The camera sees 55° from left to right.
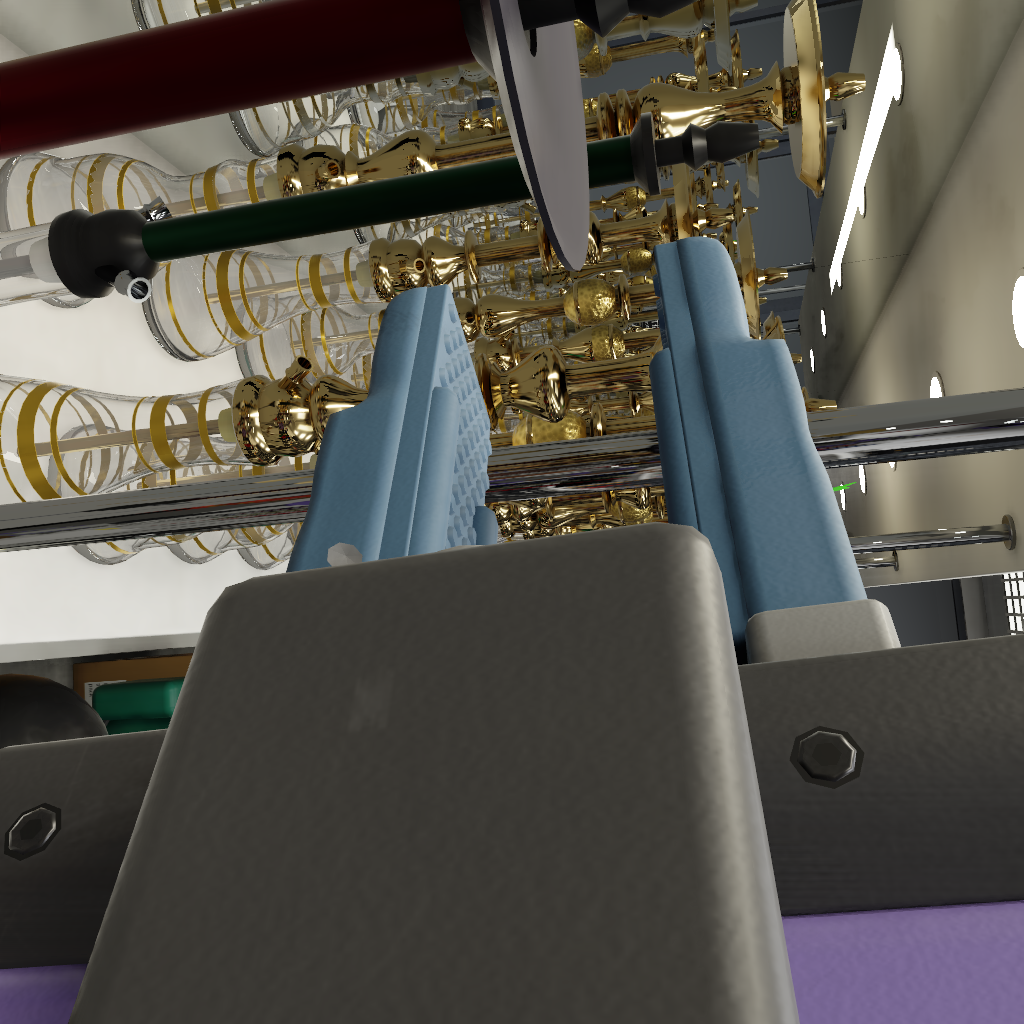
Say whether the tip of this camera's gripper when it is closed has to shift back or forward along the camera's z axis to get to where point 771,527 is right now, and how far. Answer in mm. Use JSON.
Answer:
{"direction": "back", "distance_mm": 59}

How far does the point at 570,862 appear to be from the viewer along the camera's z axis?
4.2cm

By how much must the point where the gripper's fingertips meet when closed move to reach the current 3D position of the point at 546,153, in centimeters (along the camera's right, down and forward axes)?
(0.1, -7.6, 12.6)

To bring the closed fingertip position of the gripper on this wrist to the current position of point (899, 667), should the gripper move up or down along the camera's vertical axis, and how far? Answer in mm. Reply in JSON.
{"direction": "down", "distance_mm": 39}

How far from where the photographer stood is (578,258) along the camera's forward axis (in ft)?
0.964

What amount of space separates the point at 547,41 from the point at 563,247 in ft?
0.282

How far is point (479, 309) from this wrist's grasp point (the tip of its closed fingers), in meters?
1.247

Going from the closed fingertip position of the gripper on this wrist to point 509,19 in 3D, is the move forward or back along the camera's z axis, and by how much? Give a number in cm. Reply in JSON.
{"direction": "forward", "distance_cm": 8.8}

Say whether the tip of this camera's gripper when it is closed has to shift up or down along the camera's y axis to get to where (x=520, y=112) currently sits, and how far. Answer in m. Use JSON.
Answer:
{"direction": "up", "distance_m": 0.062}

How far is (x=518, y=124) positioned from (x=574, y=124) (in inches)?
4.81

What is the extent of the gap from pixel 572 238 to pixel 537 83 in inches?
1.75

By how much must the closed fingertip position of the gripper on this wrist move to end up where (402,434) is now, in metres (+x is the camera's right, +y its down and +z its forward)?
(-0.022, 0.018, -0.033)

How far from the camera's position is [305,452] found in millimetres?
821

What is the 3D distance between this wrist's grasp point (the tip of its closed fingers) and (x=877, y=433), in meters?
0.282

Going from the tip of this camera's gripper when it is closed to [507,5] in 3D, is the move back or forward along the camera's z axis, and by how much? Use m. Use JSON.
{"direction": "forward", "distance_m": 0.087}

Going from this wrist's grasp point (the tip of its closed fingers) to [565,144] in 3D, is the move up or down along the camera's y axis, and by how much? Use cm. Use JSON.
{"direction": "up", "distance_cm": 9.4}

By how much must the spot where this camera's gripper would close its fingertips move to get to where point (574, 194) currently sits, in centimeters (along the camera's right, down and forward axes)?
(1.2, -7.6, 16.3)

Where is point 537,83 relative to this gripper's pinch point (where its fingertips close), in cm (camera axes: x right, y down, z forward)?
(-0.1, -9.5, 12.2)

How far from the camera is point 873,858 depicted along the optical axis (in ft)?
0.201

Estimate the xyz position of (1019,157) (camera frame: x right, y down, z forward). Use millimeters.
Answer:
(603, -421, 1161)
